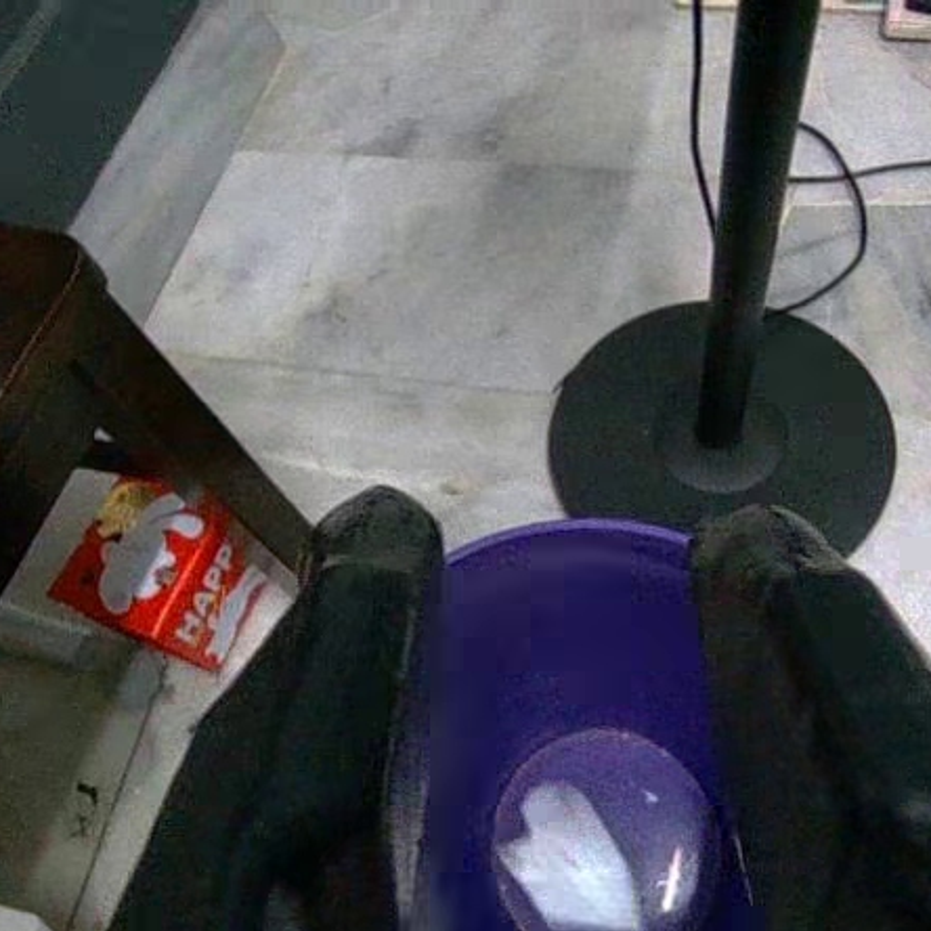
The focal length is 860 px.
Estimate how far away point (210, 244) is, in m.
0.949
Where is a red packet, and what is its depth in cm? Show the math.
Pixel: (158, 571)
Edge pixels: (90, 528), (248, 609)
Size in pixels = √((248 - 90)² + (609 - 528)²) = 178 px
Real size ≈ 14.4 cm
Distance from the camera = focal length · real size / size in pixels = 860 · 14.4 / 178 = 69.6 cm
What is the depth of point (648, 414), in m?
0.759
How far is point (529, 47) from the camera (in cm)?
100.7
